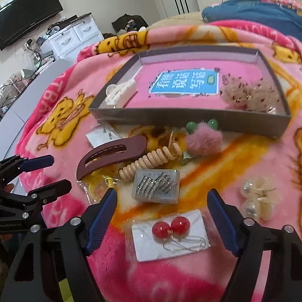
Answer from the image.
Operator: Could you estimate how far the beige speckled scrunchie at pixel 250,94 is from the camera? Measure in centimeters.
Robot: 16.1 cm.
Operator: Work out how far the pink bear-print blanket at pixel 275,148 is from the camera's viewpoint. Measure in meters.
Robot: 0.141 m.
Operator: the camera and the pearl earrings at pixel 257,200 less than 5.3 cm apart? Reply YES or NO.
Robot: NO.
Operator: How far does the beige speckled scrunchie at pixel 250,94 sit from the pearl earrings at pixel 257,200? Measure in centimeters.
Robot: 14.0 cm.
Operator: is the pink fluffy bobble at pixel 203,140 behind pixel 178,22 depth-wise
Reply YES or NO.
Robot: NO.
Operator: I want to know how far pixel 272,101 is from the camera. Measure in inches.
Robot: 5.0 in.
